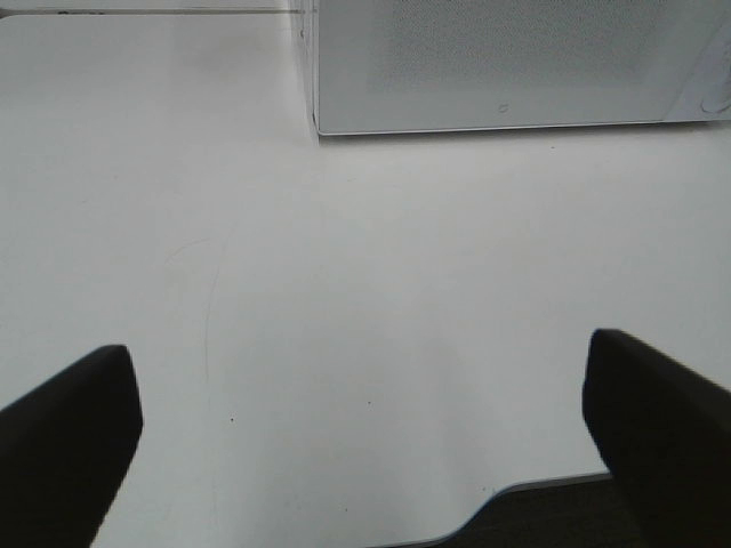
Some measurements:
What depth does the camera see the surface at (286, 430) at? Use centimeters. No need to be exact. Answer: That's 36 centimeters.
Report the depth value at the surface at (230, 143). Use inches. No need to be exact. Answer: I'd say 21 inches.
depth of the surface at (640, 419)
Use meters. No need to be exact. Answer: Close to 0.10 meters.
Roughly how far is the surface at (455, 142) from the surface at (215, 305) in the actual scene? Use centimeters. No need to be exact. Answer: Just about 28 centimeters.
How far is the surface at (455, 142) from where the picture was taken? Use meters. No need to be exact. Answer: The depth is 0.55 meters.
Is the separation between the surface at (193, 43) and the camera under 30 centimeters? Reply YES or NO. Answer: NO.
